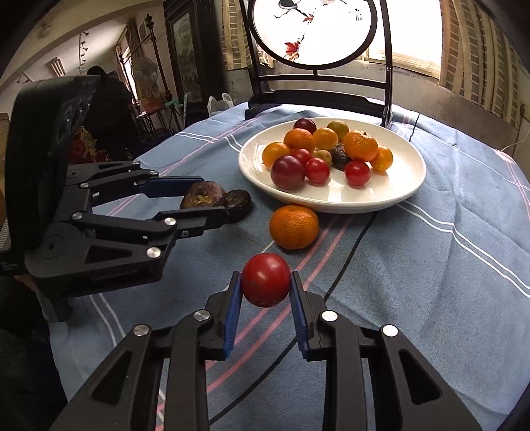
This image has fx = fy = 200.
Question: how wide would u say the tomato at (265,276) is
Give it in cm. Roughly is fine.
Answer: 3 cm.

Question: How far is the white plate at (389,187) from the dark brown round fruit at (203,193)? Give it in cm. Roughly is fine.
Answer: 20 cm.

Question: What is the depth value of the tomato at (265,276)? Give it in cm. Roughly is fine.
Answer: 11 cm.

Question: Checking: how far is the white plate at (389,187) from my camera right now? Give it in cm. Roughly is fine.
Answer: 21 cm.

